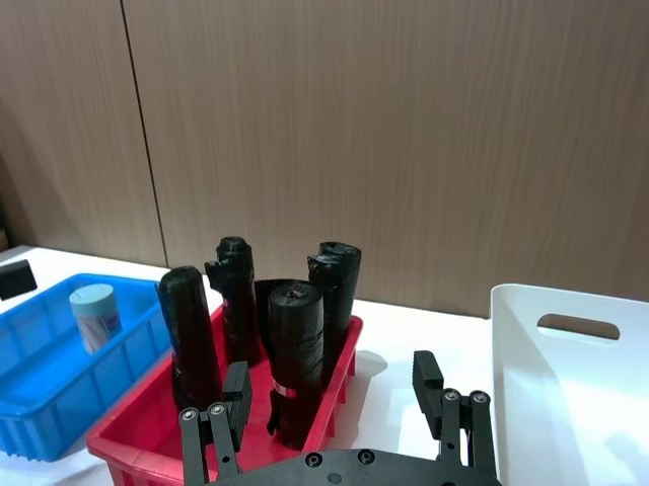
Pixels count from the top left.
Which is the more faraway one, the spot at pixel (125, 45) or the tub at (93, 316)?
The spot at pixel (125, 45)
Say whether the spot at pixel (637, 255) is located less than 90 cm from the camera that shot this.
Yes
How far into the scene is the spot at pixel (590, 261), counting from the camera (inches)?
20.2 in
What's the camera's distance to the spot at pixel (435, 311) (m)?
0.614 m
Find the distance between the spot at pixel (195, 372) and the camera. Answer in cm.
37.7 cm
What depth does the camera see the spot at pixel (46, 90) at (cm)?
68.9 cm
